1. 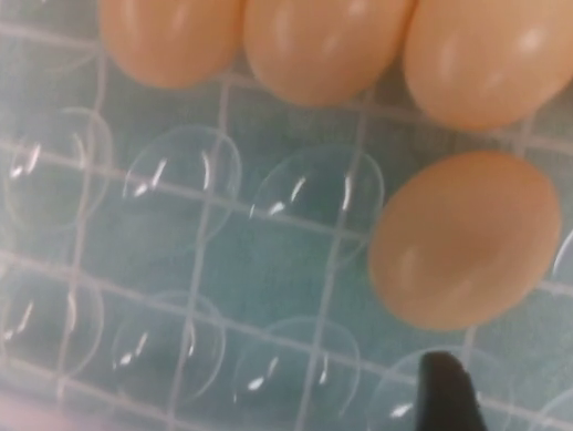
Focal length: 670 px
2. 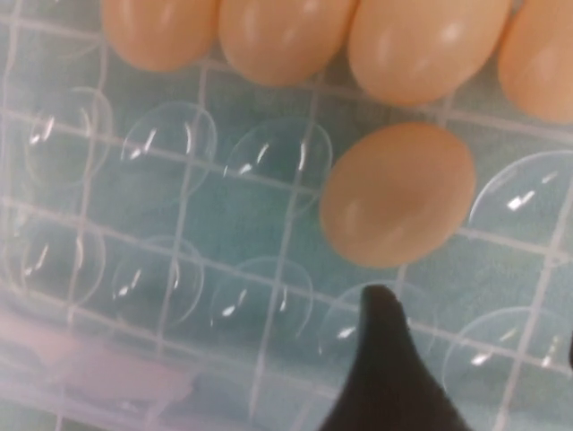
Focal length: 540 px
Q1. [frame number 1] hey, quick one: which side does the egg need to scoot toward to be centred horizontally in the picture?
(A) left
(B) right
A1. (A)

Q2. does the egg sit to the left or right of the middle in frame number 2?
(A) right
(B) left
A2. (A)

